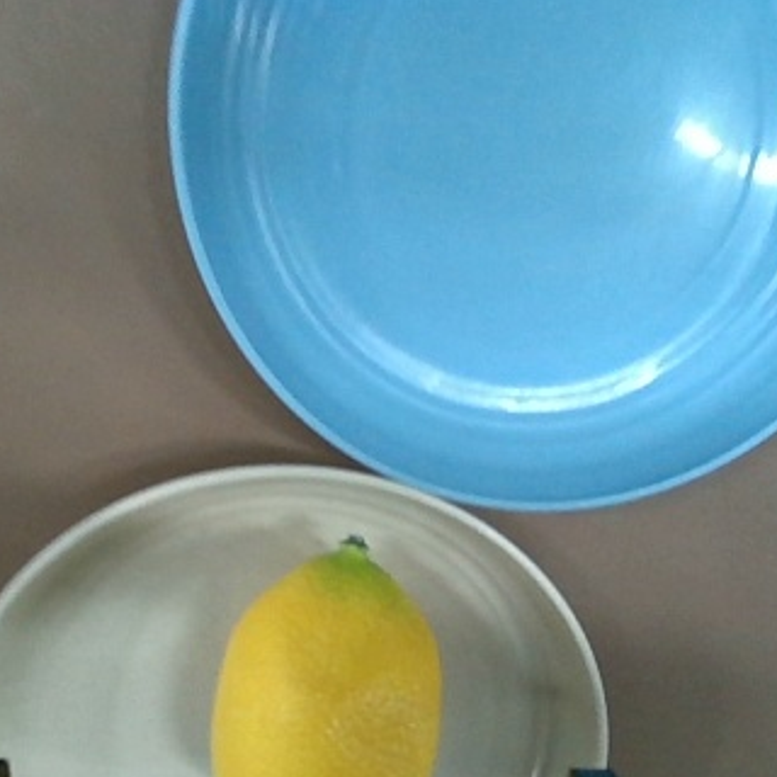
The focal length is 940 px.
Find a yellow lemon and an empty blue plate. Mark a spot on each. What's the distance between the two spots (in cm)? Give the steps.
Yellow lemon: pixel (326, 705), depth ≈ 23.5 cm
Empty blue plate: pixel (571, 159), depth ≈ 25.1 cm
Offset in the image plane ≈ 15.6 cm
Depth offset = 25.1 - 23.5 = 1.6 cm
Distance = √(offset in the image plane² + depth offset²) = √(15.6² + 1.6²) = 15.7 cm
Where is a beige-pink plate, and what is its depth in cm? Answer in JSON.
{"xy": [86, 678], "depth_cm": 28.2}
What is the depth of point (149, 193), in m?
0.25
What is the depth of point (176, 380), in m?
0.26
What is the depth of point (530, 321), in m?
0.26
